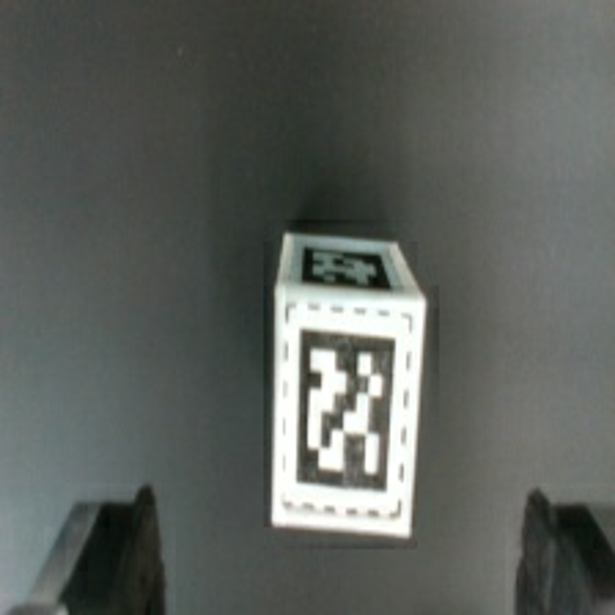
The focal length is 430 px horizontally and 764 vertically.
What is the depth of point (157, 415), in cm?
12.4
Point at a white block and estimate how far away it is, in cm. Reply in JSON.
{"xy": [350, 311], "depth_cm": 8.8}
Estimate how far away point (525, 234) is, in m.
0.117
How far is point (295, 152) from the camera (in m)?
0.113
